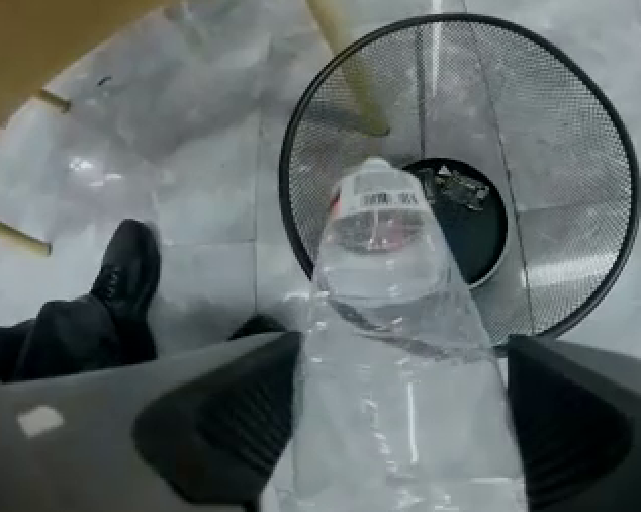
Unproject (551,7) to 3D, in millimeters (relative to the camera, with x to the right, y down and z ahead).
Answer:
(434, -480, 355)

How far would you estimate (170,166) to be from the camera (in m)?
0.572

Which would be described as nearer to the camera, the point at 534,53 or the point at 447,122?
the point at 534,53

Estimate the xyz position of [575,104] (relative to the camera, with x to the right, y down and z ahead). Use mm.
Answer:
(180, -104, 150)

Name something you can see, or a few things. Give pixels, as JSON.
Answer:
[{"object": "clear plastic bottle", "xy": [391, 395]}, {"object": "round black mesh trash bin", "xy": [565, 175]}]

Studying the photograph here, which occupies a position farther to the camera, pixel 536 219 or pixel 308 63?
pixel 308 63

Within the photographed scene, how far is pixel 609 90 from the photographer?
0.322m

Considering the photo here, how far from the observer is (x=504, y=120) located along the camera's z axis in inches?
15.24

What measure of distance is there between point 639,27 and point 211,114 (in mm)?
915

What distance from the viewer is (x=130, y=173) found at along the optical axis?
23.96 inches

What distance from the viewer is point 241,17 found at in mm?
564

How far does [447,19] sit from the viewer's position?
162 mm

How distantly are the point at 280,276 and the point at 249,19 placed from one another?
1.804 ft

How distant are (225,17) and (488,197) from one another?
0.690m

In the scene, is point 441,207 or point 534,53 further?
point 441,207

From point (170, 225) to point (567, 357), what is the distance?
605 millimetres

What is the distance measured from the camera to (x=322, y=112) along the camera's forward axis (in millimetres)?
213

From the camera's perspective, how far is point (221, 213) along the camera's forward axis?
52.5 centimetres
